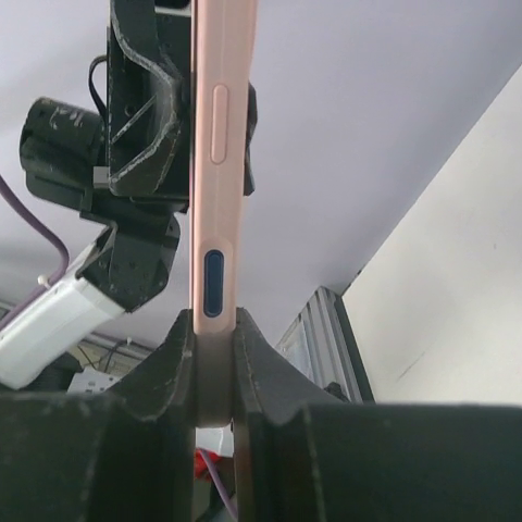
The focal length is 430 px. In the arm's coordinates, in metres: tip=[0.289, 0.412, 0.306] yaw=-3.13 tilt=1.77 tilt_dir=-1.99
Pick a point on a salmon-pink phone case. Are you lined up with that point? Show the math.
Salmon-pink phone case: at (223, 26)
Where the gripper would land if lowered straight down: right of the picture
Error right in the picture ~ 0.080 m (as if seen from straight overhead; perspective puts the point's pixel left of the landing spot)
Error up in the picture ~ -0.026 m
Picture right, in the arm's axes = (cos(yaw), sin(yaw)) = (cos(-3.13), sin(-3.13)) = (-1.000, -0.012)
Picture up, in the arm's axes = (-sin(yaw), cos(yaw)) = (0.012, -1.000)
Move = error right * picture right + error up * picture up = 0.080 * (-1.000, -0.012) + (-0.026) * (0.012, -1.000) = (-0.080, 0.025) m
New position = tip + move = (0.289, 0.412) + (-0.080, 0.025) = (0.209, 0.437) m
Distance to move = sqrt((-0.080)**2 + 0.025**2) = 0.084 m
Lined up (within 0.02 m)? 0.084 >= 0.02, so no
